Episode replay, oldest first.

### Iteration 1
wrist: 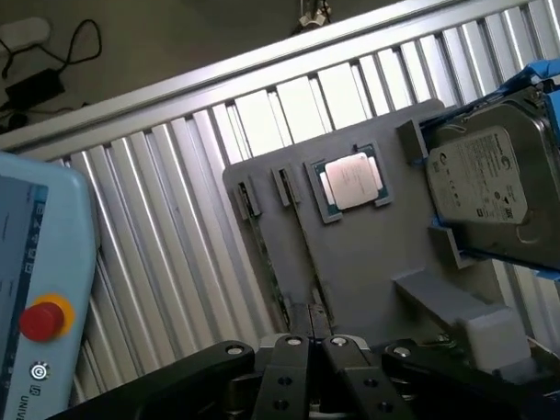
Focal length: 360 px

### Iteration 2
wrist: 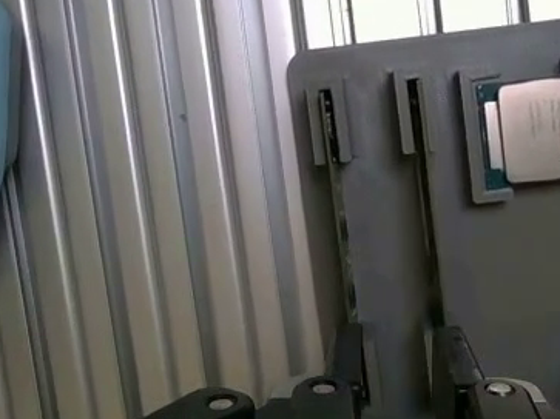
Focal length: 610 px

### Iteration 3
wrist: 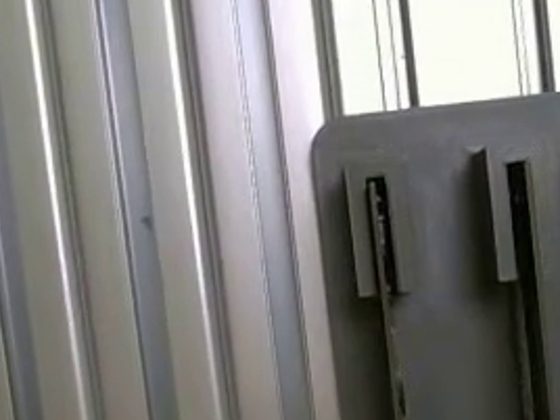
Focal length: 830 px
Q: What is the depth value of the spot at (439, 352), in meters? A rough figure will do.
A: 0.23m
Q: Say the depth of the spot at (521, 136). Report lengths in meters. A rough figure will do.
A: 0.23m
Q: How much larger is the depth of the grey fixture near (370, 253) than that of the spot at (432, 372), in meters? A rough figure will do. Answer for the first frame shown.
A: 0.23m
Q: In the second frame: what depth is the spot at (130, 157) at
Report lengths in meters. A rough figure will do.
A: 0.29m
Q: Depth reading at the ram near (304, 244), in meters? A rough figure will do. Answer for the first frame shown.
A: 0.33m
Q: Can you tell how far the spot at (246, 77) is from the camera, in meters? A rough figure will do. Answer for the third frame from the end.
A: 0.33m
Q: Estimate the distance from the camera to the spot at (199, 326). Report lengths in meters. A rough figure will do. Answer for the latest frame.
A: 0.24m
